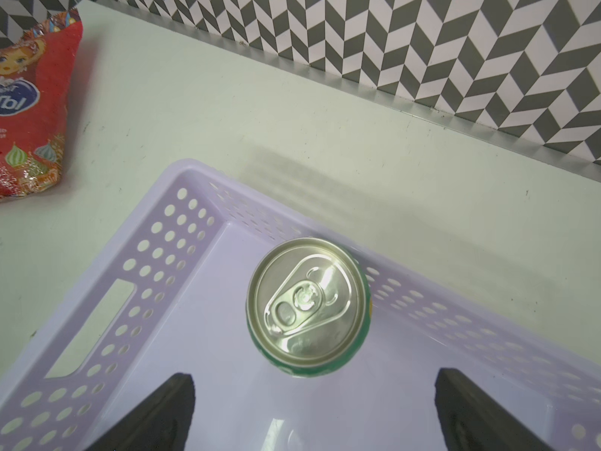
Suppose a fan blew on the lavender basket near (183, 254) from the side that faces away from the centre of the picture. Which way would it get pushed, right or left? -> right
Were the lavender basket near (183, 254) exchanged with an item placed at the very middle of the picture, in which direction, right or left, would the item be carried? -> left
